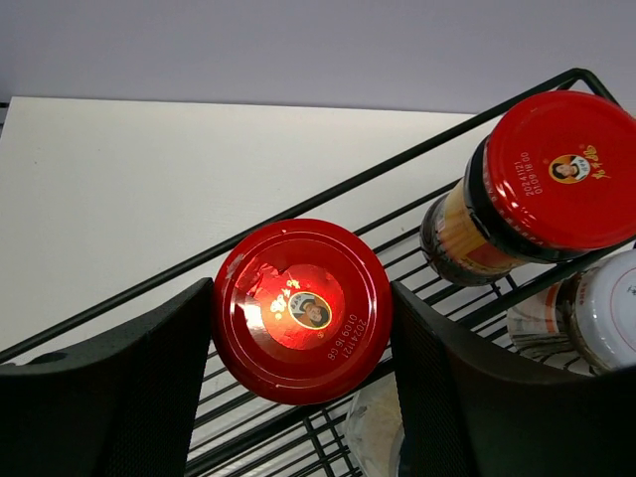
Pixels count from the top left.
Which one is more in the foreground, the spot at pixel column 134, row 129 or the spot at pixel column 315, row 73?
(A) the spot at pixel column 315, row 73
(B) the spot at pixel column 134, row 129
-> A
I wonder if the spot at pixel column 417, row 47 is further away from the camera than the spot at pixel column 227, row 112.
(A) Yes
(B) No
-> B
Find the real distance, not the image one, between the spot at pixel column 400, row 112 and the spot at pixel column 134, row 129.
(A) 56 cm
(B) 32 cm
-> B
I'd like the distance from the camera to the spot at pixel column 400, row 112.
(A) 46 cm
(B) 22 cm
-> A
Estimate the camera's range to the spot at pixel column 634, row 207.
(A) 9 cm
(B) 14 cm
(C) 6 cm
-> B
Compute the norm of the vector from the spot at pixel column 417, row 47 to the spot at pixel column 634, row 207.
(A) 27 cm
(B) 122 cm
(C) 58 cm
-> A
